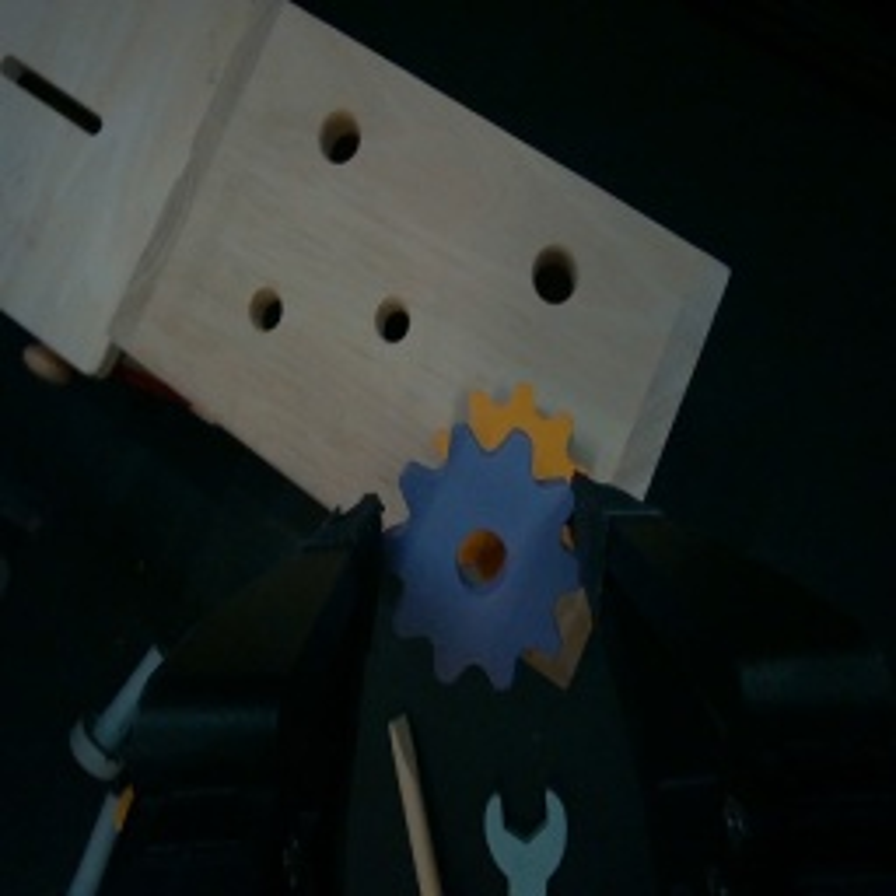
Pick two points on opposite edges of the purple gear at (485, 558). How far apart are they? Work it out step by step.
Physical span ≈ 4.6 cm
Edges: (390, 558), (572, 558)
Apparent span = 572 - 390 = 182 px
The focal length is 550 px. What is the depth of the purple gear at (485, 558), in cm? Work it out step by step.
Depth = focal length * physical span / apparent span = 550 * 4.6 / 182 = 13.9 cm
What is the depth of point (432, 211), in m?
0.21
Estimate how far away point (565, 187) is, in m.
0.20
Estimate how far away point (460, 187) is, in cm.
20.6
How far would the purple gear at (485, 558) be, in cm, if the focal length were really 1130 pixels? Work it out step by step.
Depth = focal length * physical span / apparent span = 1130 * 4.6 / 182 = 28.6 cm
